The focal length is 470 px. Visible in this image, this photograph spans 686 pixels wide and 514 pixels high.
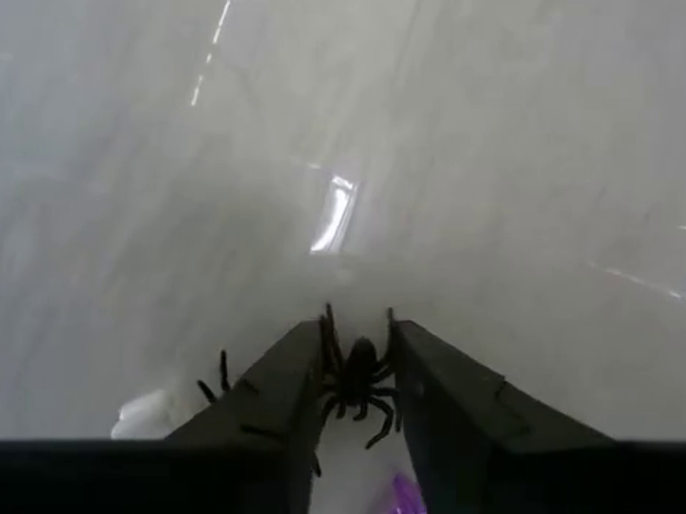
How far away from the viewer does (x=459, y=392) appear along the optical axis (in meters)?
0.07

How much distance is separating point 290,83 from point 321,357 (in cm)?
5.5

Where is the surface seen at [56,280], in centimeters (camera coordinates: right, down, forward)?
(-5.5, 0.4, 8.7)

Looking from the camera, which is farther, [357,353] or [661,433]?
[661,433]

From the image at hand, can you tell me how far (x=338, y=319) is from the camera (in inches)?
3.94

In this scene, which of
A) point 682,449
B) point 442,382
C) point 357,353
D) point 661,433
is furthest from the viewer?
point 661,433

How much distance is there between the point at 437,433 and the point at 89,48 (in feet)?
0.31

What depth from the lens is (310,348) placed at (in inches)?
3.52

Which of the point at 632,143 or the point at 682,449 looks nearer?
the point at 682,449

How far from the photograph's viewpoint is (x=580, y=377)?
115 mm

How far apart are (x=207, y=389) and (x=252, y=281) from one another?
0.078 feet

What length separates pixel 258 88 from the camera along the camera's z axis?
0.307 feet

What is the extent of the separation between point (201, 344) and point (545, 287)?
0.08 m

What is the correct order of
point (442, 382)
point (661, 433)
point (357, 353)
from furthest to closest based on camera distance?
point (661, 433)
point (357, 353)
point (442, 382)

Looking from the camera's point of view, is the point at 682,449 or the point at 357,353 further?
the point at 357,353

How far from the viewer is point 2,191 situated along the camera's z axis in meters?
0.08

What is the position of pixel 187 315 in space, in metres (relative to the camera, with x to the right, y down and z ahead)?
(-0.031, 0.012, 0.093)

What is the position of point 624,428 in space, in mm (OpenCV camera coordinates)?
(68, 42, 118)

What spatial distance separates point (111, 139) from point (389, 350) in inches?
2.77

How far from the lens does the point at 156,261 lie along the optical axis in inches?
3.59

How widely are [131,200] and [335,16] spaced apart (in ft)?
0.18

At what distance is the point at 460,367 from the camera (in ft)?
0.27

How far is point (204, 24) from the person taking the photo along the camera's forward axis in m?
0.09
